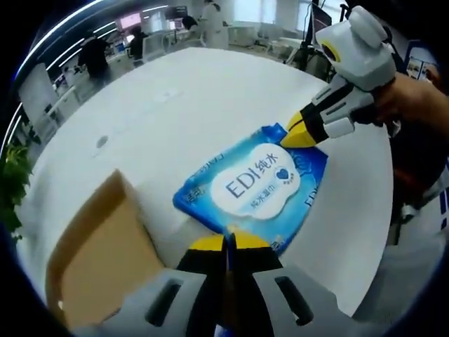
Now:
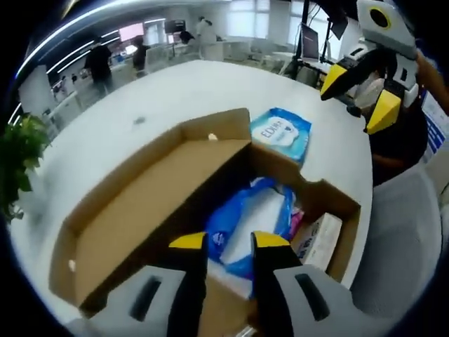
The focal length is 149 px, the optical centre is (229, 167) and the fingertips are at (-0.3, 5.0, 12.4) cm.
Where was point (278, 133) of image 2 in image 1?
[260, 185]
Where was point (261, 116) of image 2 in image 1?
[241, 143]
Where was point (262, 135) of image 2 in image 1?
[228, 191]
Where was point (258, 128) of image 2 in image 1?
[227, 171]
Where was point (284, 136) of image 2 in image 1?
[270, 195]
